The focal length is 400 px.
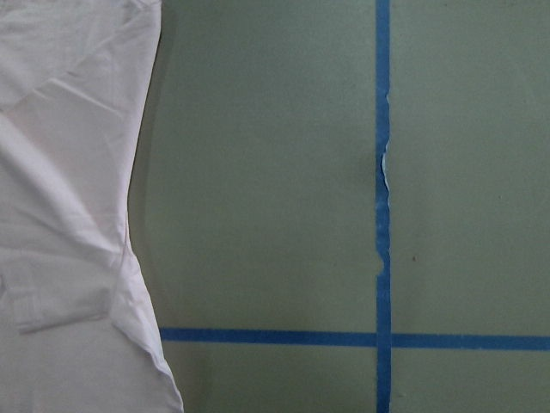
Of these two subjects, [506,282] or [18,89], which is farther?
[18,89]

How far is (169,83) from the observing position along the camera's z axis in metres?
0.302

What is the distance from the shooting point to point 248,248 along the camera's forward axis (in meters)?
0.288

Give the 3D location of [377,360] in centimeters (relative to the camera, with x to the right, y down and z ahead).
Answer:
(7.0, 10.8, 27.5)

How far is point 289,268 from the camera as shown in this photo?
0.285m

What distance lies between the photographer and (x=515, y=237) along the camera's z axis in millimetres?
275

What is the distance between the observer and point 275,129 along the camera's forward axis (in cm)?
29.4

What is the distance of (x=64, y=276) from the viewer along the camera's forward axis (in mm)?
288

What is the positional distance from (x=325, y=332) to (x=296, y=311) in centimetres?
2.5

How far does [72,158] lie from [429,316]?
0.935ft

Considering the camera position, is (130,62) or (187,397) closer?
(187,397)

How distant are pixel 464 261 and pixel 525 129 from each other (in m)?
0.103

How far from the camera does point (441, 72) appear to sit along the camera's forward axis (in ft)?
0.943

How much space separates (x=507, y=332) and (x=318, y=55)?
23.6cm

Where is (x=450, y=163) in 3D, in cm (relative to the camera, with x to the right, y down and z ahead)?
(12.4, -3.0, 28.2)

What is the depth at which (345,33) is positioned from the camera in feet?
0.968

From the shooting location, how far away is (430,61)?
289 mm

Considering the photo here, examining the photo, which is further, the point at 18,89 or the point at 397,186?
the point at 18,89

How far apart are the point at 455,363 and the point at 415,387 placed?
3.2 centimetres

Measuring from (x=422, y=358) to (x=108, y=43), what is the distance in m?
0.328

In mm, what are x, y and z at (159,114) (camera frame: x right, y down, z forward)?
(-88, -68, 301)
